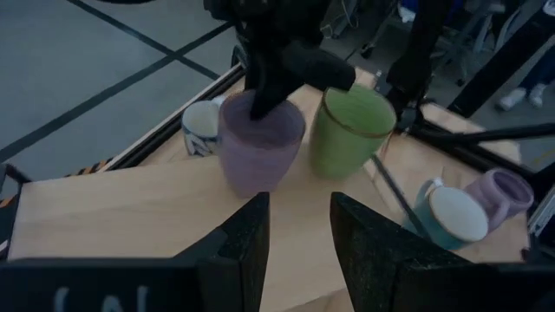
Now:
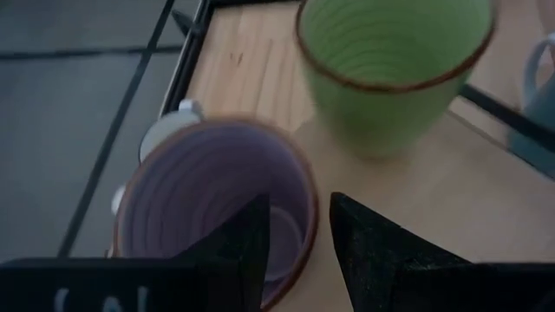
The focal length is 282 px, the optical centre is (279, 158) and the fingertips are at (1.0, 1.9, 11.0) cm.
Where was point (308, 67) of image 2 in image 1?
[323, 111]
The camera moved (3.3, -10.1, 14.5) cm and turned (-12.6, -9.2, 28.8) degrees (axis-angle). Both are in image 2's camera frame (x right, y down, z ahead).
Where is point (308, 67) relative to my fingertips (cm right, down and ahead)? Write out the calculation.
In image 1: (323, 111)
Lens distortion: small
With the camera's turn undone = (323, 111) rotated by (12.6, 9.2, -28.8) degrees = (326, 14)
Disparity in y = 14 - 67 = -53 px
Pixels from centre = 14 - 158 = -144 px
Depth = (focal length * move down - pixels from centre * move ahead) / disparity = (282 * (-10.1) - (-144) * 14.5) / (-53) = (-2848.2 - (-2088)) / (-53) = -760.2 / (-53) = 14.3 cm
Right of the camera = (x - centre x) * depth / focal length = (308 - 279) * 14.3 / 282 = 1.5 cm
Down from the camera = (y - centre y) * depth / focal length = (67 - 158) * 14.3 / 282 = -4.6 cm
Offset = (right, down, depth) - fingertips = (1.5, -4.6, 14.3) - (1.0, 1.9, 11.0) = (0.5, -6.5, 3.3) cm
Between the fingers? no
